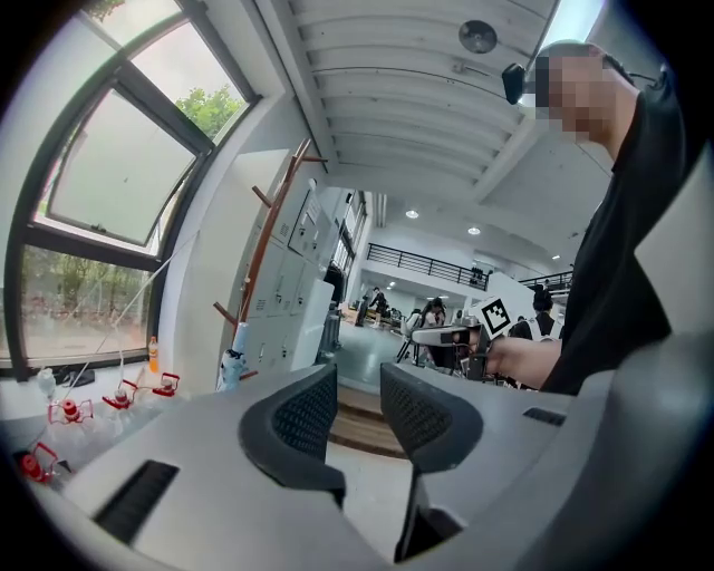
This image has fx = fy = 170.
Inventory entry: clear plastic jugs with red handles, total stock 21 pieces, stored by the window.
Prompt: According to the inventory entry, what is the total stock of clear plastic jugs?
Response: 21 pieces

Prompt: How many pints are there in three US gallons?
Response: There are 24 pints in three US gallons.

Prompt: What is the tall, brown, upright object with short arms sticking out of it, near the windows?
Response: A coat rack

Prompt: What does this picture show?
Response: It is a wide-angle view past two dark gripper jaws into a large white indoor space, with a person in a black top on the right, windows on the left and more people in the background.

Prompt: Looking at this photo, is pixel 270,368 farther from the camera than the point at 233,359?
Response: yes

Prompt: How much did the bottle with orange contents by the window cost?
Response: I can't tell its price from the photo.

